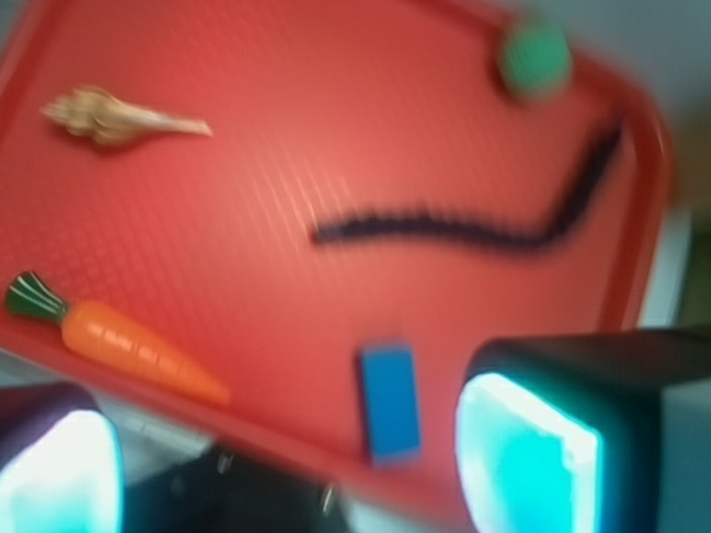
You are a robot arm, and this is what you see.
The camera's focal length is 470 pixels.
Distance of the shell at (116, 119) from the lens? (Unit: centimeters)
22.6 centimeters
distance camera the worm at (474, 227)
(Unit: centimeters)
29.8 centimeters
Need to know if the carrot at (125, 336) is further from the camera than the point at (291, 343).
no
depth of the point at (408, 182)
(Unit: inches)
11.4 inches
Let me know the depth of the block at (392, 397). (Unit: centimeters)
27.2 centimeters
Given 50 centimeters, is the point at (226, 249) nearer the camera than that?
yes
